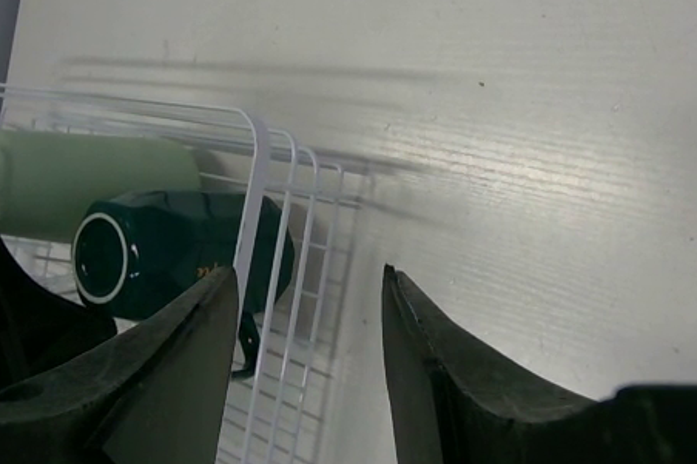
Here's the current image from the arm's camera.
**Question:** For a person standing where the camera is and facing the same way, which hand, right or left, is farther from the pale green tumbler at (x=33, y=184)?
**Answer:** right

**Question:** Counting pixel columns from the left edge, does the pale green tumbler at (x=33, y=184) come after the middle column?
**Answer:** no

